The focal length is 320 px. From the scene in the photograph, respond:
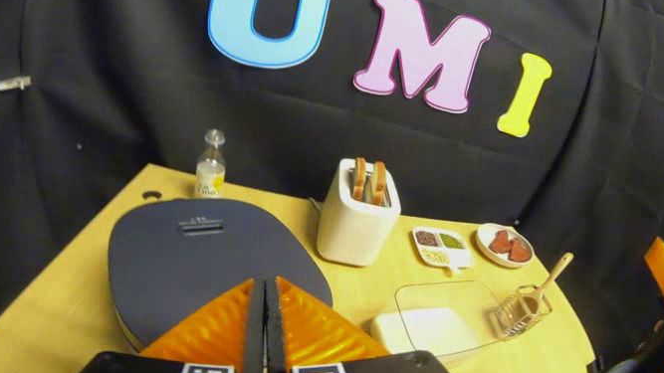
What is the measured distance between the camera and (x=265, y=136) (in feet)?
2.527

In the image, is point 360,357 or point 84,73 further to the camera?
point 84,73

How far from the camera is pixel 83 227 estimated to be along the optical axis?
2.559 ft

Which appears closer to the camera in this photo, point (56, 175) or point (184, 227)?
point (184, 227)

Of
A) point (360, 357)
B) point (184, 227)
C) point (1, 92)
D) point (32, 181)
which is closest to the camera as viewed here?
point (360, 357)

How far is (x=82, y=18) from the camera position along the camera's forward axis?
0.495 m

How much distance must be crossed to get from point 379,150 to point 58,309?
0.808 metres

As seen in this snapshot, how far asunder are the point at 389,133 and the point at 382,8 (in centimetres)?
36.0

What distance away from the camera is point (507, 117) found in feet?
2.699

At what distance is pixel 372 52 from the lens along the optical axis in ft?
2.288

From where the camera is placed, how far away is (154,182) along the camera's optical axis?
0.682 metres

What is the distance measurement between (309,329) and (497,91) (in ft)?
2.954

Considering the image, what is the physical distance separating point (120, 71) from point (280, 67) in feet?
1.296

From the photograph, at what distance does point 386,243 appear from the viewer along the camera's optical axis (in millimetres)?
752

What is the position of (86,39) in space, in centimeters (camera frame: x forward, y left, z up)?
(52.9, 59.7, 40.1)

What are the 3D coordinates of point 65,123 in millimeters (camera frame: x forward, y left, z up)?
(617, 707, 166)

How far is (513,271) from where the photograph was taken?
73.1cm

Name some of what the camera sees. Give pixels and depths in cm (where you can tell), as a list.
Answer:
- rice container [433, 325]: 49.3 cm
- wooden spoon [553, 275]
- holder [519, 312]
- dark rice cooker [200, 260]
